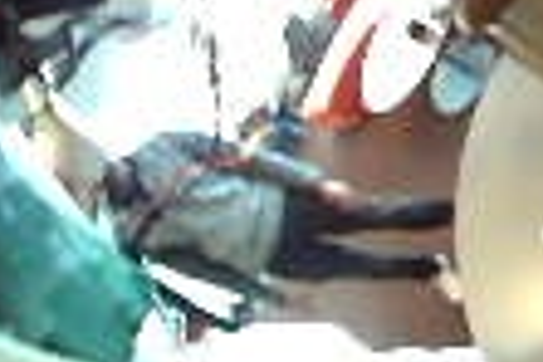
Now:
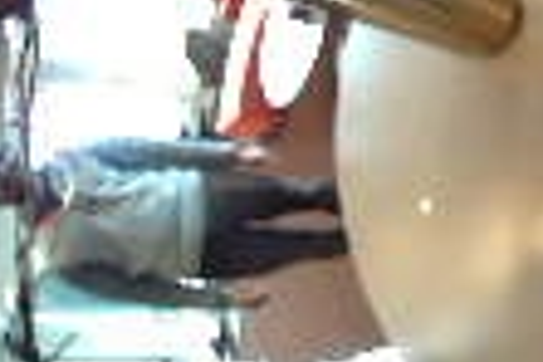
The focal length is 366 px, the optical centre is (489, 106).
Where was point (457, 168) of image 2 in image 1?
out of view
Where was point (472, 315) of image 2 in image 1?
out of view
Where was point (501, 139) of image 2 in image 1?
out of view
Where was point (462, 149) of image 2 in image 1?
out of view
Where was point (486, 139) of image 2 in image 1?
out of view
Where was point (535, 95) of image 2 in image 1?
out of view
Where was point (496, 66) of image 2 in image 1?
out of view
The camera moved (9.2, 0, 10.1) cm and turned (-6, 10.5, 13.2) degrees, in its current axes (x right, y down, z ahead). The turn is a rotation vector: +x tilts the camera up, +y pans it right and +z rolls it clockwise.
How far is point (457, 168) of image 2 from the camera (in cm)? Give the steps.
In image 1: out of view, so can't triangulate
Depth by eye ~ 40.9 cm
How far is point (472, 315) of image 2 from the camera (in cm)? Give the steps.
In image 1: out of view, so can't triangulate
Depth by eye ~ 36.7 cm
